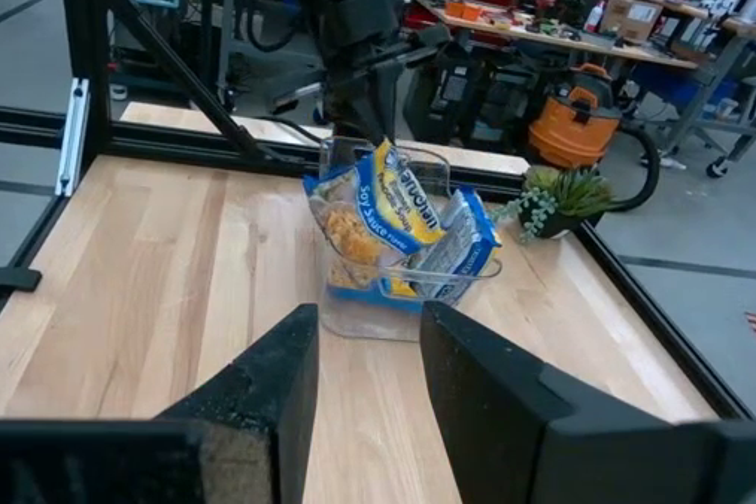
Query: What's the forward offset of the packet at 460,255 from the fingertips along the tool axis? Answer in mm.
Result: 344
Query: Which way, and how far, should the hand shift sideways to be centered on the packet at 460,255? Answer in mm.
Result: right by 125
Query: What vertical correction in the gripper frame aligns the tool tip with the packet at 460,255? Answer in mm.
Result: down by 128
